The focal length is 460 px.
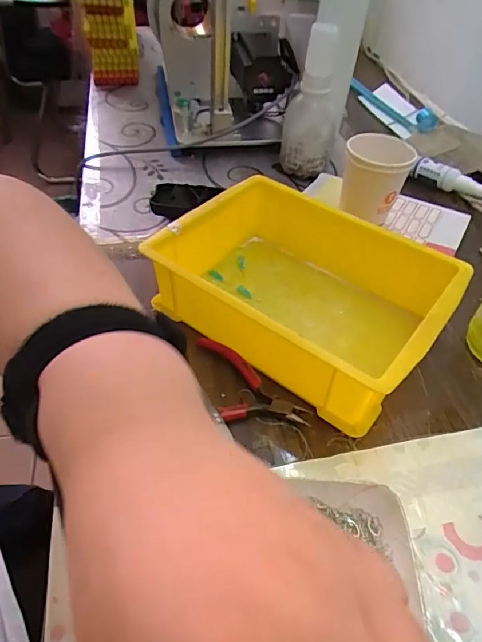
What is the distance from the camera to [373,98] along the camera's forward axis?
2.822 feet

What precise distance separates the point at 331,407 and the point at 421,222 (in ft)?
1.006

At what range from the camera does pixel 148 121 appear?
759mm

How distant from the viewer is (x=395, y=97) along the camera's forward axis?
0.853m

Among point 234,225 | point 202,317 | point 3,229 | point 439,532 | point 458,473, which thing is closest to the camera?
point 3,229

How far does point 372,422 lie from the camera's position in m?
0.360

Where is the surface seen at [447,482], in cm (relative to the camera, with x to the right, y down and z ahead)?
(15.3, 11.9, 33.6)

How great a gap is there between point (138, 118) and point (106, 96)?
10.6 centimetres

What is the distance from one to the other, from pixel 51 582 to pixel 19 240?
0.690 ft

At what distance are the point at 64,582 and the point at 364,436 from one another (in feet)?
0.753

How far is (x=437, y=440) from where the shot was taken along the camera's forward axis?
36.2 cm

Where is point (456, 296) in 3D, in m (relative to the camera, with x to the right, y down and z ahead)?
(0.174, -0.020, 0.368)

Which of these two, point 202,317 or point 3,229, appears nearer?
point 3,229

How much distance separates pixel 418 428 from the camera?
36.9 cm

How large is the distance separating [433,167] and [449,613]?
54.2cm

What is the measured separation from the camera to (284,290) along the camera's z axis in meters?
0.478

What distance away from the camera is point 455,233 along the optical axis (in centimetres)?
54.2

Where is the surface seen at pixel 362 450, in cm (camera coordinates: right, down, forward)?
(9.4, 10.0, 35.1)

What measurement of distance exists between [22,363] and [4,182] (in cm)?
14.0

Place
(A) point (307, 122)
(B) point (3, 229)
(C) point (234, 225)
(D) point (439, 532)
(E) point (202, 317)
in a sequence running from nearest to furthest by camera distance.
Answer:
1. (B) point (3, 229)
2. (D) point (439, 532)
3. (E) point (202, 317)
4. (C) point (234, 225)
5. (A) point (307, 122)

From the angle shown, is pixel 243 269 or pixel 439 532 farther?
pixel 243 269

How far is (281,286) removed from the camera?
48.2cm

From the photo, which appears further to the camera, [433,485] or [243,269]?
[243,269]
